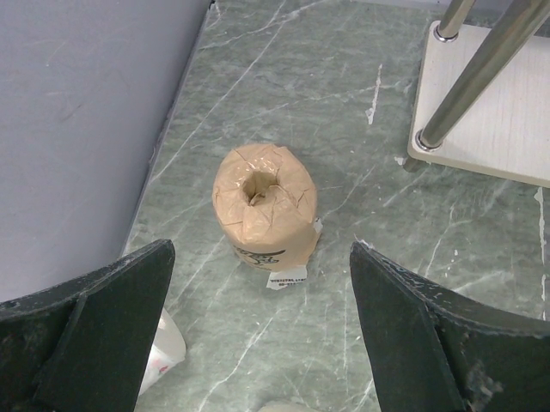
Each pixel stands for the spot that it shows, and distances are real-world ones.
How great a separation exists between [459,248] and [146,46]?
1.526 ft

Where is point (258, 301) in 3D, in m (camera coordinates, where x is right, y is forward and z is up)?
(-0.019, 0.399, -0.111)

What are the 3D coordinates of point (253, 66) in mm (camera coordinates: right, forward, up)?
(-31, 504, 213)

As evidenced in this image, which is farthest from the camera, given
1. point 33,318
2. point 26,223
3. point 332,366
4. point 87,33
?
point 332,366

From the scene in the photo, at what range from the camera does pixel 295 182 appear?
319 mm

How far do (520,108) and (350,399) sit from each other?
1.261 feet

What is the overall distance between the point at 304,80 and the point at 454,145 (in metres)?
0.23

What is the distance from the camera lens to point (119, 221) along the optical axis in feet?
1.42

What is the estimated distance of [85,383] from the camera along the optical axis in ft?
0.28

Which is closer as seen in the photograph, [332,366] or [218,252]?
[332,366]

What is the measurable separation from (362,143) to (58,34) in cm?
35.7

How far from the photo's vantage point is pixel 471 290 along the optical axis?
390 millimetres

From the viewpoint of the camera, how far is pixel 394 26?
20.31 inches

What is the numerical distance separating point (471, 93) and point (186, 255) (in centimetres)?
34.7

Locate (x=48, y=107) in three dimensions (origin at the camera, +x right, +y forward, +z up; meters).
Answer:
(-0.206, 0.304, 0.092)

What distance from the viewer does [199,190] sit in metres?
0.45

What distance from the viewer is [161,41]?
0.45 metres

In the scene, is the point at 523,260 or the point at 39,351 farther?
the point at 523,260

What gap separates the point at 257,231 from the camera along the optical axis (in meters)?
0.31

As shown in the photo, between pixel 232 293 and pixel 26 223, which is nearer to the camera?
pixel 26 223

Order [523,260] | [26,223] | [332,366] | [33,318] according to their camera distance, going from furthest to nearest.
[523,260], [332,366], [26,223], [33,318]

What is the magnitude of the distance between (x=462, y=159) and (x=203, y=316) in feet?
1.14

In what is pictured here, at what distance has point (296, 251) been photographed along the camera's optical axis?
350 millimetres
